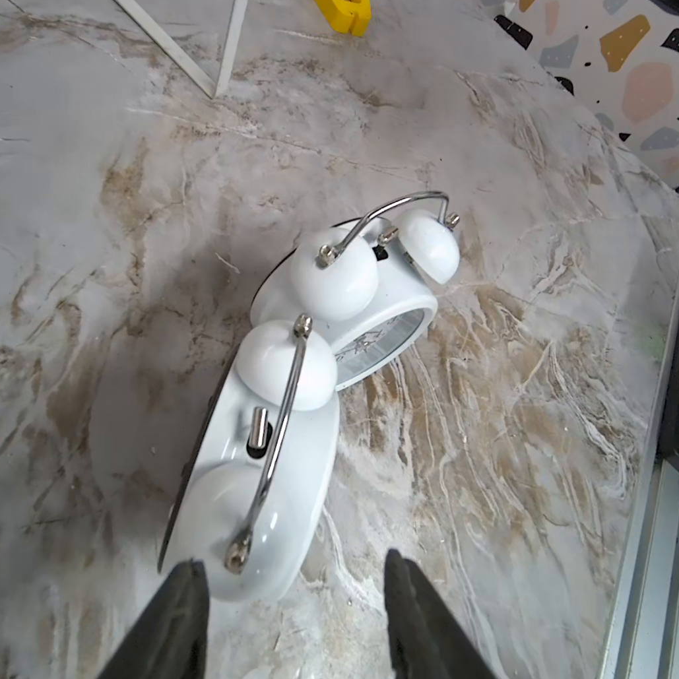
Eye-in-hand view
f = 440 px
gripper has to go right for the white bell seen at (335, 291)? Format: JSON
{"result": true}
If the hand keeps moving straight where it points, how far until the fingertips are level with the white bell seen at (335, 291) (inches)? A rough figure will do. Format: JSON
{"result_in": 4}
